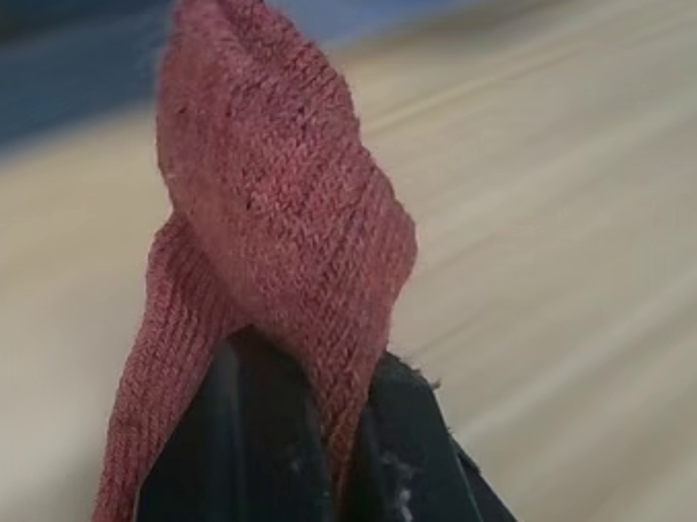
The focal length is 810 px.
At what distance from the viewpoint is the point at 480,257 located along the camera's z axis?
231mm

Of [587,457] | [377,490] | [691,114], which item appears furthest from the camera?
[691,114]

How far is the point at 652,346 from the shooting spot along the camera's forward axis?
219mm

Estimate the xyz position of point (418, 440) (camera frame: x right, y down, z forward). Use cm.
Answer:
(0.6, 1.5, 6.9)

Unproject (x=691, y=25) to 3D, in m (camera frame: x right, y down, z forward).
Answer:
(0.120, -0.083, 0.312)

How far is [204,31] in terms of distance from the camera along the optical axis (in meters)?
0.082

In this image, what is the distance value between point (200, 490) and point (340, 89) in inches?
1.67

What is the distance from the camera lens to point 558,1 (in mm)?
311

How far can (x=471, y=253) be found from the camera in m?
0.232

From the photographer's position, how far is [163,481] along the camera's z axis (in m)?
0.065

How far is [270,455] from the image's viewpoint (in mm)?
65

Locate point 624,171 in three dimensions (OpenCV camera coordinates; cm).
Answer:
(8.1, -2.6, 26.0)

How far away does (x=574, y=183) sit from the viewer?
0.254 m

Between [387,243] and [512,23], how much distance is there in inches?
9.52

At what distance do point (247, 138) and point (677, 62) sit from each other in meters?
0.257

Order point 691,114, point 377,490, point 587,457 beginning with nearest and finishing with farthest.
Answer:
point 377,490
point 587,457
point 691,114

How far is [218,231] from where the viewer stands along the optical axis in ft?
0.256

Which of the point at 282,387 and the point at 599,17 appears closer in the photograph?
the point at 282,387

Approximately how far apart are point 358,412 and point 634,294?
17.5 centimetres

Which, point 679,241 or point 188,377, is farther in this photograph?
point 679,241

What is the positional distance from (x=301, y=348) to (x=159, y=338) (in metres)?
0.021

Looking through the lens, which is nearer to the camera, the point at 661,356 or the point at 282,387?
the point at 282,387

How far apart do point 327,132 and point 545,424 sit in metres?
0.140
